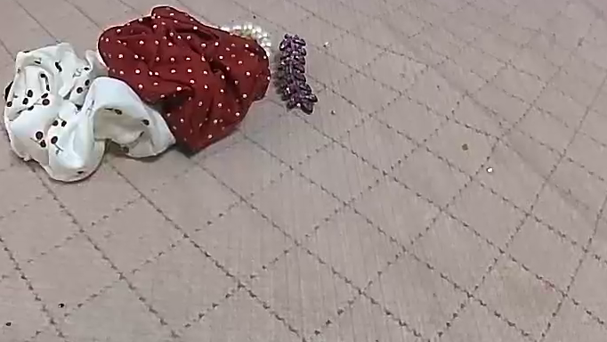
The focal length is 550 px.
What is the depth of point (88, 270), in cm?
21.5
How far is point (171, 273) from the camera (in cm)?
21.5
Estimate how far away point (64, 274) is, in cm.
21.3
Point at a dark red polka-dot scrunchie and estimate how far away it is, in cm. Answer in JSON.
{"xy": [203, 73], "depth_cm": 25.4}
